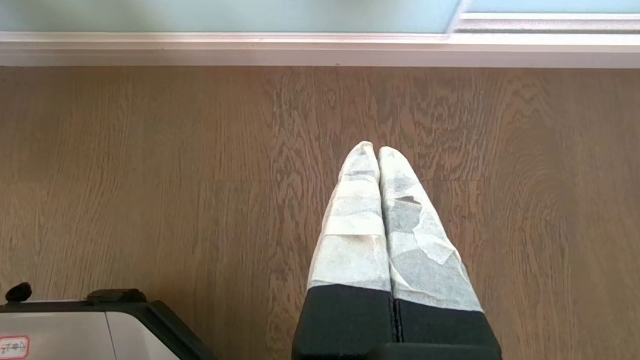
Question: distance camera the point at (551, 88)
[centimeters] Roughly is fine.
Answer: 71 centimeters

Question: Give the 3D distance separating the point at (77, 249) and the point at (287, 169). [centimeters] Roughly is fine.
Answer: 40 centimeters

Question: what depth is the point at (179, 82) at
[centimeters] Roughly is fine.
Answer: 75 centimeters

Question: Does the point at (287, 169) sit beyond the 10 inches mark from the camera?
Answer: Yes

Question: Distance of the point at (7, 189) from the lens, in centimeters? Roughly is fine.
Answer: 72 centimeters

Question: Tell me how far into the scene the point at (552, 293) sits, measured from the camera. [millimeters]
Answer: 648 millimeters

